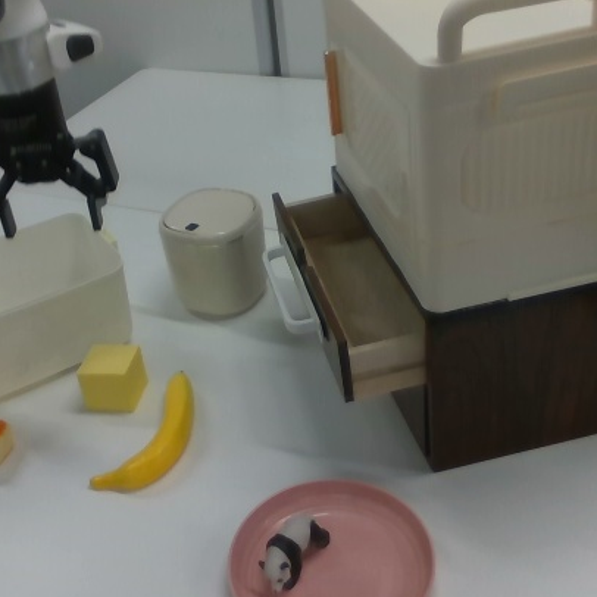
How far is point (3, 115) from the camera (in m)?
0.822
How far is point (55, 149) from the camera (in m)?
0.869
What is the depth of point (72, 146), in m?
0.871
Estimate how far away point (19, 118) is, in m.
0.824
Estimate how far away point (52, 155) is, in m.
0.872
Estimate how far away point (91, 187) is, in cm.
89.1
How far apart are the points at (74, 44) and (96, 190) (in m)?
0.144
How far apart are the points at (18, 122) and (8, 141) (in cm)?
2.3
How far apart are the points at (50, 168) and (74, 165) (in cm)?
3.7
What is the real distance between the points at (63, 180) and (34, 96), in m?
0.094
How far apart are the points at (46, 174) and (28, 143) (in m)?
0.053
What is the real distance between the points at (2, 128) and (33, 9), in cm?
11.4
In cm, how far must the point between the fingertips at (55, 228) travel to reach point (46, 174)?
7.1
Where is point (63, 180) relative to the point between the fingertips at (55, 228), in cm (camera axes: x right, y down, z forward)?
2.0, -4.5, -5.2
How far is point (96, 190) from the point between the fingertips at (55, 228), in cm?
7.3
